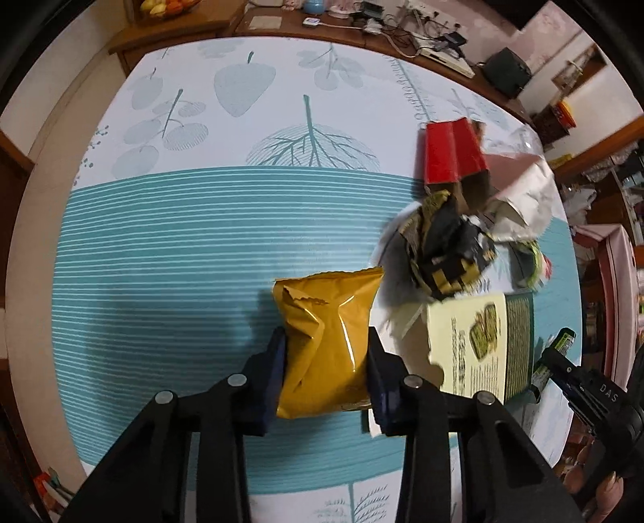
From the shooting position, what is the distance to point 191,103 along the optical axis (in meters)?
0.146

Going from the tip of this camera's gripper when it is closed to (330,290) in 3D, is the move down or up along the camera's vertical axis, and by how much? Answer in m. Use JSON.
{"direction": "up", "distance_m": 0.028}

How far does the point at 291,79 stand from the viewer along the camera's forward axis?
0.169 metres

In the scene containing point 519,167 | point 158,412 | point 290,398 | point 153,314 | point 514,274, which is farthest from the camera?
point 514,274

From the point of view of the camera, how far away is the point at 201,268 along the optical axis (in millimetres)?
128

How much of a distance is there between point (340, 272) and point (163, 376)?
4.53 inches

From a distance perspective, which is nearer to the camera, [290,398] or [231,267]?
[290,398]

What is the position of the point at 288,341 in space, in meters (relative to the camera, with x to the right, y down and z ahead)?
(-0.013, 0.027, 0.093)

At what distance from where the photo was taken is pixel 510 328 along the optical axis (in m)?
0.129

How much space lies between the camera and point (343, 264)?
146mm

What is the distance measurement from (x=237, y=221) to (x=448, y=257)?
0.382 ft

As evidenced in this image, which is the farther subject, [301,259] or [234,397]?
[301,259]

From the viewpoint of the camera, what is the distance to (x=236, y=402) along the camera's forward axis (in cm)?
6.4

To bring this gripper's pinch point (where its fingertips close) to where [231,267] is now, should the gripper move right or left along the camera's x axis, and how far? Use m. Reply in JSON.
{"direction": "left", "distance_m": 0.050}

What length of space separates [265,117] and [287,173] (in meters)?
0.056

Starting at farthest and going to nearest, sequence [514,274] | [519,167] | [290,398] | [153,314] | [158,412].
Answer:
1. [514,274]
2. [519,167]
3. [153,314]
4. [290,398]
5. [158,412]

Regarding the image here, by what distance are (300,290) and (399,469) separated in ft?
0.495

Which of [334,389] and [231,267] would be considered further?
[231,267]

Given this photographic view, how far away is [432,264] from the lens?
116 millimetres

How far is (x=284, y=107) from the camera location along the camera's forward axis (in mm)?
161

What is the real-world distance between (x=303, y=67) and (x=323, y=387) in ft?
0.837

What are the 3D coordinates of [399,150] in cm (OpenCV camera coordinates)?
(6.2, -9.8, 17.5)

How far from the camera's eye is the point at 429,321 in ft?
0.382

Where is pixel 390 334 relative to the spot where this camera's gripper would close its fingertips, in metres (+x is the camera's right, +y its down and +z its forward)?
(0.042, 0.003, 0.013)

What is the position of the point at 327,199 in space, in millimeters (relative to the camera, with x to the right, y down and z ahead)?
(4, -46, 152)

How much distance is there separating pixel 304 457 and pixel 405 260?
0.141 m

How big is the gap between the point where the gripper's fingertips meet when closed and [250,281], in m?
0.049
